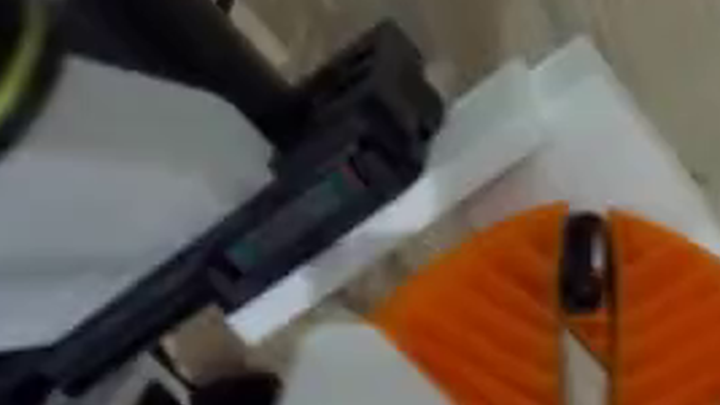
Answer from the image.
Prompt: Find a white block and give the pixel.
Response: x=535, y=117

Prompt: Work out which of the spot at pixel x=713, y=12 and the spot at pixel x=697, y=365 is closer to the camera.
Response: The spot at pixel x=697, y=365 is nearer the lens.

